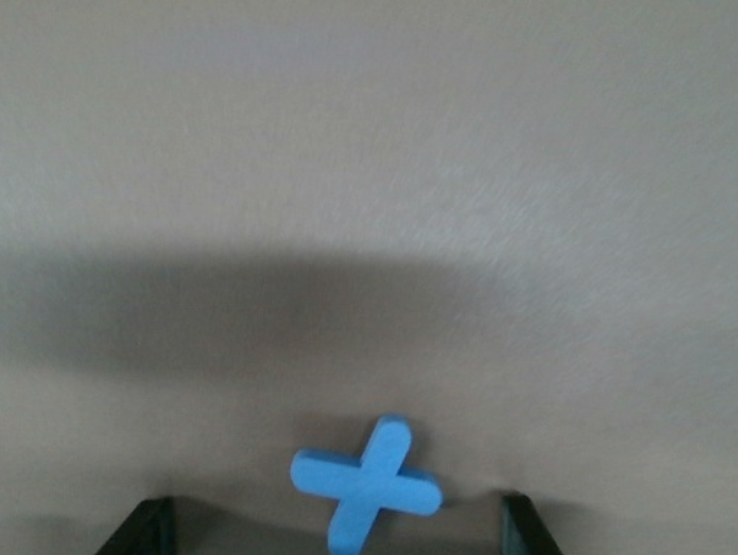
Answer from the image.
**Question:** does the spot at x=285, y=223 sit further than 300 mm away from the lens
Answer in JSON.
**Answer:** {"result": false}

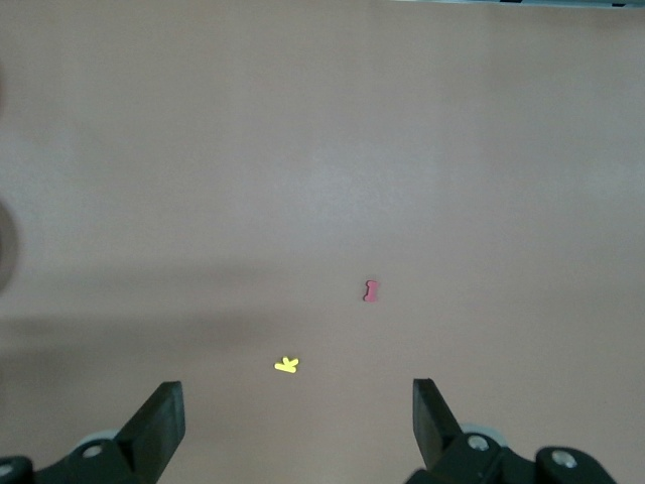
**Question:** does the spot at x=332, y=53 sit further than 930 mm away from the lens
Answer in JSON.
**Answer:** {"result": false}

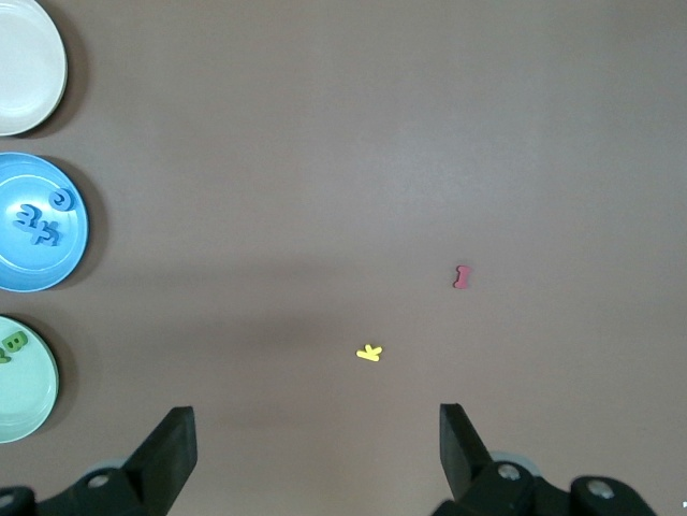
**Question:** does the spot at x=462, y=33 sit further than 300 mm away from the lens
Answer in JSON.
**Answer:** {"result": true}

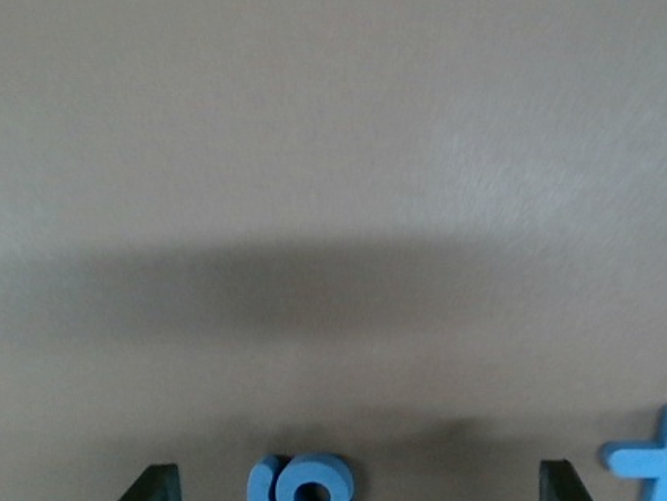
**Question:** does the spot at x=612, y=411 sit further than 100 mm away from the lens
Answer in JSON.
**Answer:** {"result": true}

